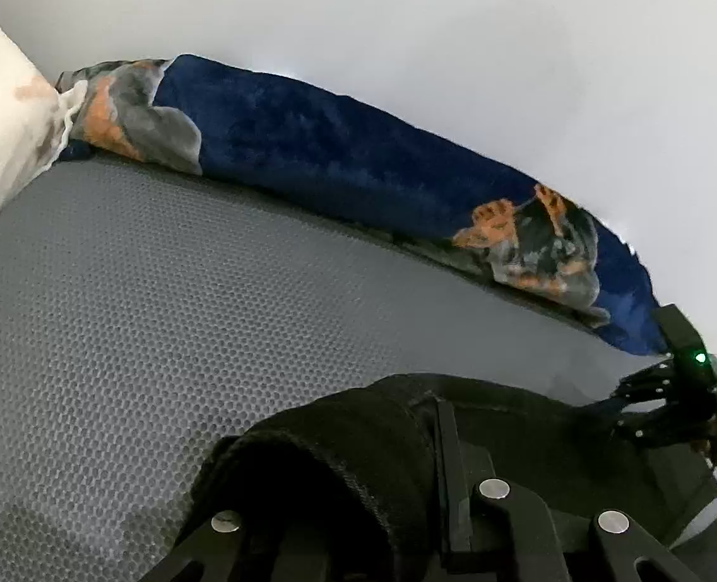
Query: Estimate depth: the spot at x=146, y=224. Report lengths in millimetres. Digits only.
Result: 271
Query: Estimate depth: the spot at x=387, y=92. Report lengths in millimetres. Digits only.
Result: 367
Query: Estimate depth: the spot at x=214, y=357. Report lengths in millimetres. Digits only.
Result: 234
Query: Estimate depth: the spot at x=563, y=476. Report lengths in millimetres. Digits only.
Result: 169
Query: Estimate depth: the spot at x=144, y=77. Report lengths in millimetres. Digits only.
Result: 274
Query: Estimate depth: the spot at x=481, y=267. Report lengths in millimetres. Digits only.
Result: 407
